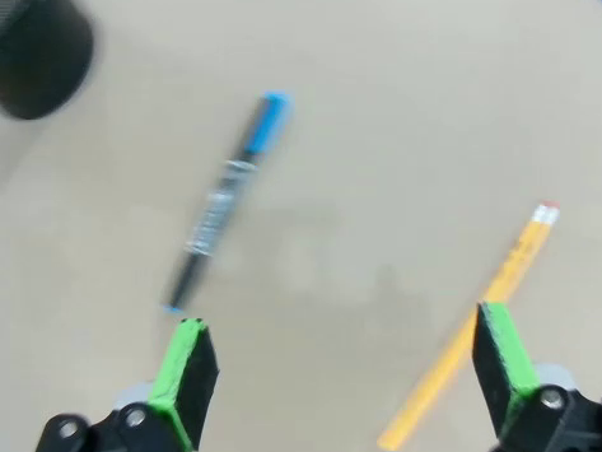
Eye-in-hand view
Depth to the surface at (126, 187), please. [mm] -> roughly 249 mm
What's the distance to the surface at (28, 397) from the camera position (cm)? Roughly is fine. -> roughly 23 cm
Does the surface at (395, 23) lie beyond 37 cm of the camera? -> no
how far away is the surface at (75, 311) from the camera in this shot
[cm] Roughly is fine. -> roughly 24 cm
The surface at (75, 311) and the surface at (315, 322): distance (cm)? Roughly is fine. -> roughly 14 cm
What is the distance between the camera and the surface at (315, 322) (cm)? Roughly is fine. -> roughly 26 cm
